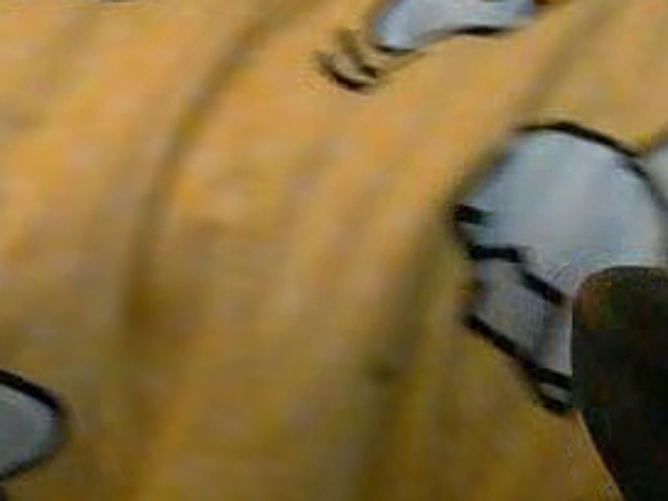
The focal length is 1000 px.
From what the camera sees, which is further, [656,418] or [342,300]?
[342,300]

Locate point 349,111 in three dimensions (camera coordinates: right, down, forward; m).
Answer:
(0.005, -0.056, 0.413)

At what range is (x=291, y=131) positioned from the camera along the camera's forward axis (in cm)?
40.7

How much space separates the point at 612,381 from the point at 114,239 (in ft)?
0.996

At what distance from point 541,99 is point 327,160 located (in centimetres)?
9.2

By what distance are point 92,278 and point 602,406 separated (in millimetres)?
302

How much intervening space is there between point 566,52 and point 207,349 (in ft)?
0.646

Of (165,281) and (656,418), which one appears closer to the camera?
(656,418)

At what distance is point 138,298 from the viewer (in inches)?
15.24

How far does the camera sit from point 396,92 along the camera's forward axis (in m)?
0.419

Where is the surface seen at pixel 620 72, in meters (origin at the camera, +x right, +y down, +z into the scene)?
(0.117, -0.074, 0.438)

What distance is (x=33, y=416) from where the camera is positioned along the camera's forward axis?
388 millimetres

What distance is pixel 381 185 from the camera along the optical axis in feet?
1.292

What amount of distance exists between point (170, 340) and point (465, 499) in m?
0.137

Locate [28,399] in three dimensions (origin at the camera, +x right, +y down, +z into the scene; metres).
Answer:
(-0.121, 0.059, 0.386)

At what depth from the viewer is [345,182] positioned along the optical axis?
39.4cm

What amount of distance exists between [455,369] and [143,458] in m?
0.127

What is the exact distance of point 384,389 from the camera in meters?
0.397

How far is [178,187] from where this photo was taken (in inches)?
15.44

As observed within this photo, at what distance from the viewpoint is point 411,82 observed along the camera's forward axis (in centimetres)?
42.3

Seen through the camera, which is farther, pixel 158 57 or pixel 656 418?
pixel 158 57
